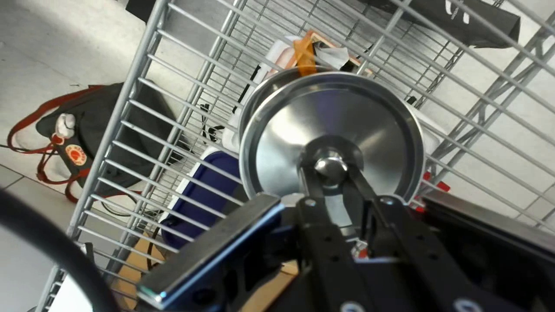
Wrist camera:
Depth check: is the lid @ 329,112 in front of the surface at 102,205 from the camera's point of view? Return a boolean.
True

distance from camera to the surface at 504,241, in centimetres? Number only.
10.2

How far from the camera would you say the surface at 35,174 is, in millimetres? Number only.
1005

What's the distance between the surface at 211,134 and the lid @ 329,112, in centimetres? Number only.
83.7

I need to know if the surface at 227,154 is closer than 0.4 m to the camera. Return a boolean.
False

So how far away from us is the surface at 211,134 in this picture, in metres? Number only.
0.981

